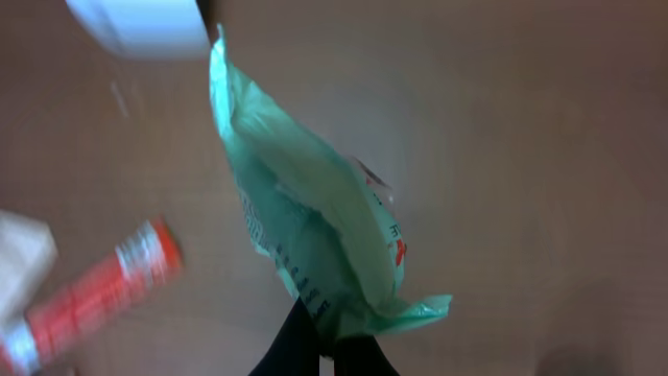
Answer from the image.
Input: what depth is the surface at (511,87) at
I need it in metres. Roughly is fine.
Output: 0.29 m
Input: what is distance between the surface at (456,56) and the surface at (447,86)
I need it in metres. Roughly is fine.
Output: 0.03 m
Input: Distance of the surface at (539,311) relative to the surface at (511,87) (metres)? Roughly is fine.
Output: 0.19 m
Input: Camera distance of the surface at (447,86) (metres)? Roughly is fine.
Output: 0.29 m
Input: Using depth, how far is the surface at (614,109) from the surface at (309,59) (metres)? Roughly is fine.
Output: 0.27 m
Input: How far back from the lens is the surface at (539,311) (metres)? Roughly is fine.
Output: 0.28 m
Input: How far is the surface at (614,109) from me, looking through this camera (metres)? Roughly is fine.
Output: 0.29 m
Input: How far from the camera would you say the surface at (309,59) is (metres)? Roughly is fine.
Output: 0.29 m
